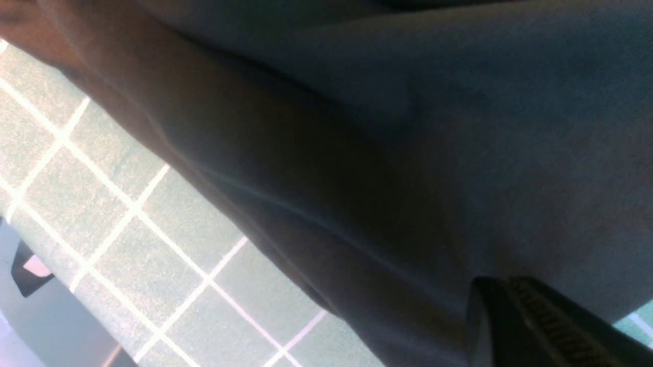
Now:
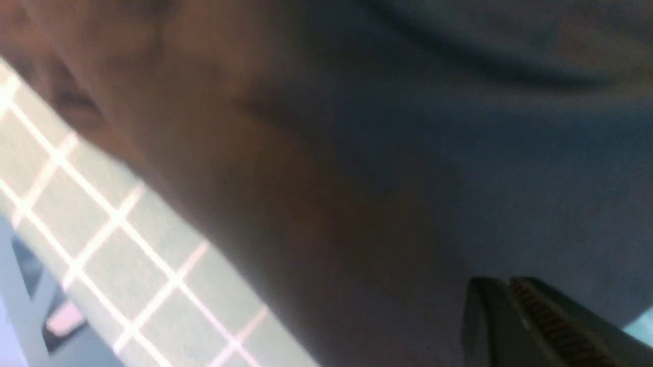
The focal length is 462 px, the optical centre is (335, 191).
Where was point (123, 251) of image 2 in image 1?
[70, 178]
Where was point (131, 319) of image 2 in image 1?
[87, 258]
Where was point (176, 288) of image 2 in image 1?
[136, 221]
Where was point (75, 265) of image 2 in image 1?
[18, 196]
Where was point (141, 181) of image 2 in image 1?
[84, 91]
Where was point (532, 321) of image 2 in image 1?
on the gripper
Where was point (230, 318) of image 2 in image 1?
[201, 255]
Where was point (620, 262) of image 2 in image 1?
out of view
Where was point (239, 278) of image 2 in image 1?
[209, 208]
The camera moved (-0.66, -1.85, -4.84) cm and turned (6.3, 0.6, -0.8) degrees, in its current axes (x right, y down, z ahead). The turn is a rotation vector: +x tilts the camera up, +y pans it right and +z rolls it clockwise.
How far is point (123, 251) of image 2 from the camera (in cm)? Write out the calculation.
In image 1: (70, 178)
Lens distortion: small
Without the rotation = (70, 178) rotated by (-6.3, -0.6, 0.8) degrees = (63, 225)
Disparity in x = 63 − 123 = -60 px
Pixels from centre = 63 − 335 = -272 px
Depth = (focal length × move right − pixels from centre × move ahead) ÷ disparity = (462 × (-0.66) − (-272) × (-4.84)) ÷ (-60) = (-304.92 − 1316.48) ÷ (-60) = -1621.4 ÷ (-60) = 27.0 cm
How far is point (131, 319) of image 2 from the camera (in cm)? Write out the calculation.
In image 1: (87, 258)
Lens distortion: small
Without the rotation = (87, 258) rotated by (-6.3, -0.6, 0.8) degrees = (74, 308)
Disparity in x = 74 − 131 = -57 px
Pixels from centre = 74 − 335 = -261 px
Depth = (focal length × move right − pixels from centre × move ahead) ÷ disparity = (462 × (-0.66) − (-261) × (-4.84)) ÷ (-57) = (-304.92 − 1263.24) ÷ (-57) = -1568.16 ÷ (-57) = 27.5 cm
